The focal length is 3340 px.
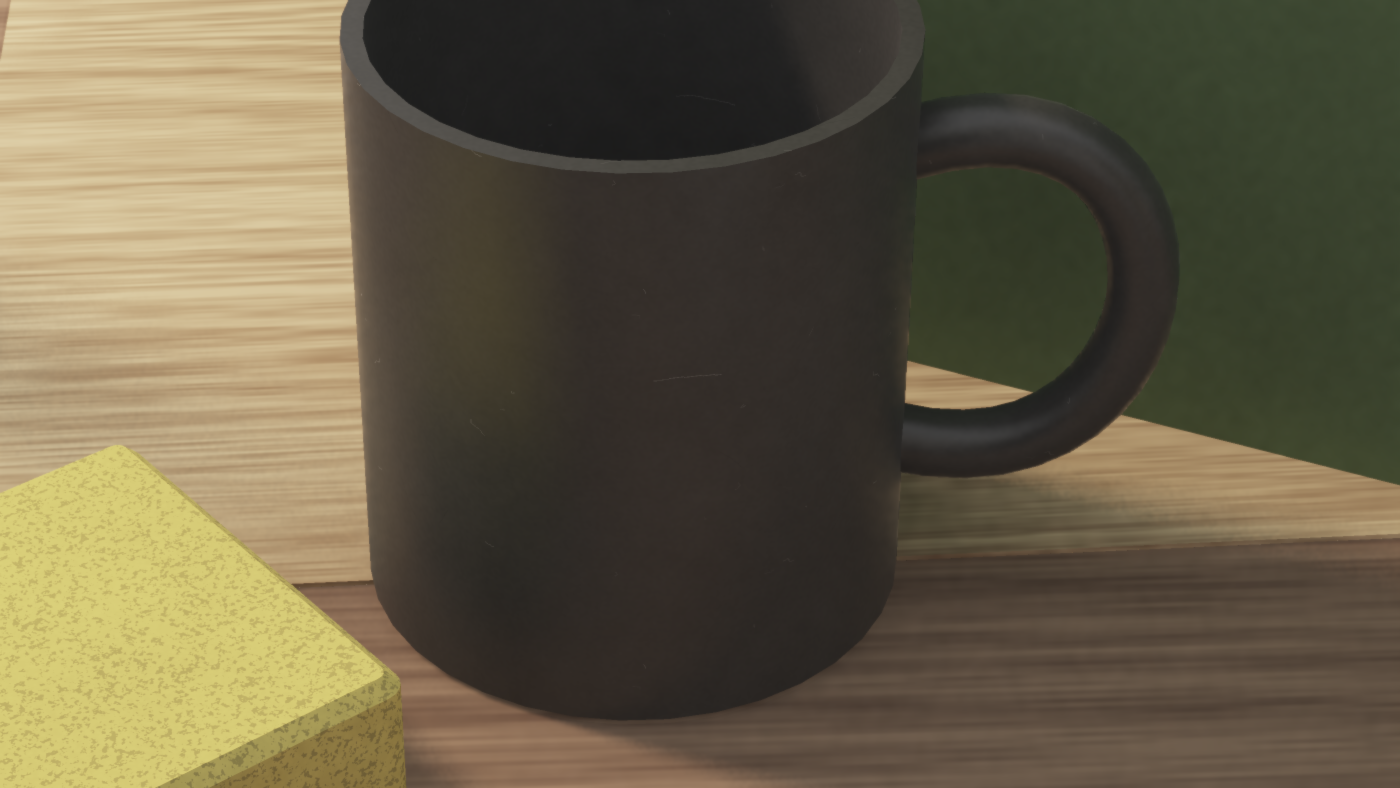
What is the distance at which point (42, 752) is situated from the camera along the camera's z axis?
0.402 m

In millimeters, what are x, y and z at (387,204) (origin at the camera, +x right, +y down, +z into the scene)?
(-40, -24, 427)

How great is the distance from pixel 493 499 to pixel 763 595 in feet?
0.129

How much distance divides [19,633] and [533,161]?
0.089m

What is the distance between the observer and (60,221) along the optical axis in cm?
56.0

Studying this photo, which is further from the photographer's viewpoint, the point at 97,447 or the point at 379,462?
the point at 97,447

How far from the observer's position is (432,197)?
418 millimetres

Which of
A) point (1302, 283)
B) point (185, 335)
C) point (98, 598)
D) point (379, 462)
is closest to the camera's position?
point (98, 598)

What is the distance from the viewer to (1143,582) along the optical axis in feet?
1.585

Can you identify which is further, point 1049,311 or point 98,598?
point 1049,311

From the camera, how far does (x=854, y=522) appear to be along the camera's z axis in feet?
1.494

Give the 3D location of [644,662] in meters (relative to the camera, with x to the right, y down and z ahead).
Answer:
(-0.007, 0.036, 0.450)

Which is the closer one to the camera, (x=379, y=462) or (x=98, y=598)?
(x=98, y=598)

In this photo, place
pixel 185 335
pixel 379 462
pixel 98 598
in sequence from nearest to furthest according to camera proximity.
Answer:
pixel 98 598 < pixel 379 462 < pixel 185 335

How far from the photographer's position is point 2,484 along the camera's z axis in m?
0.499

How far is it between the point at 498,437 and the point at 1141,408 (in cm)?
12.4

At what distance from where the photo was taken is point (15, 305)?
53.9 cm

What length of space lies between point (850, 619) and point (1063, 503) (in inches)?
1.91

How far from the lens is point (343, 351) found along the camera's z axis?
529 millimetres

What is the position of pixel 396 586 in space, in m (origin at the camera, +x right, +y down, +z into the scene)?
(-0.042, 0.027, 0.466)

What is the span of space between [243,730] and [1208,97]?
171 mm

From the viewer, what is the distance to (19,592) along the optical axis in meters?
0.427

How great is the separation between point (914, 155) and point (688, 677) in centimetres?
7.7
